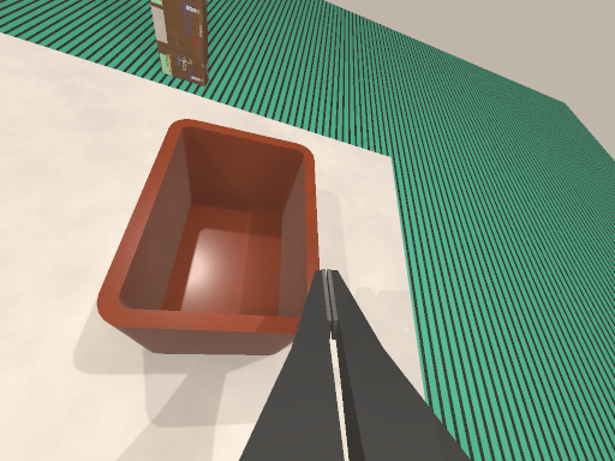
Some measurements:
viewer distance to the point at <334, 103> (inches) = 87
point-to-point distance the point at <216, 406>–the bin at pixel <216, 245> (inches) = 5
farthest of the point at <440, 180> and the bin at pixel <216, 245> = point at <440, 180>
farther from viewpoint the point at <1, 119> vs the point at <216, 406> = point at <1, 119>
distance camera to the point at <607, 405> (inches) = 55
